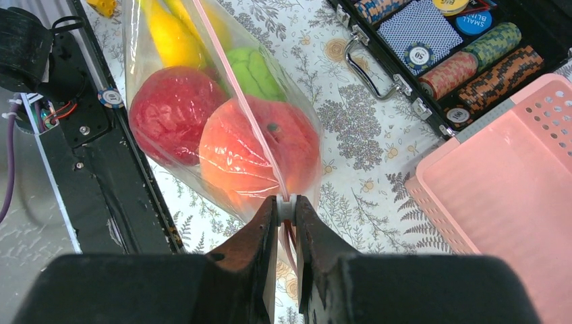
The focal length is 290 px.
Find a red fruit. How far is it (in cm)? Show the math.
Location: (179, 97)
Edge pixels: (153, 158), (194, 69)
Span in the image = √((194 - 153)² + (158 - 69)²) = 98 px
Real span ≈ 6.9 cm
Depth = focal length × real span / span in the image = 290 × 6.9 / 98 = 20.4 cm
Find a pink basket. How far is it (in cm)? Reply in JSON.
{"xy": [489, 187], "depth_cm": 39.4}
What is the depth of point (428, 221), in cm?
39.4
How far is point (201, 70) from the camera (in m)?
0.217
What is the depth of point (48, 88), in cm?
40.9
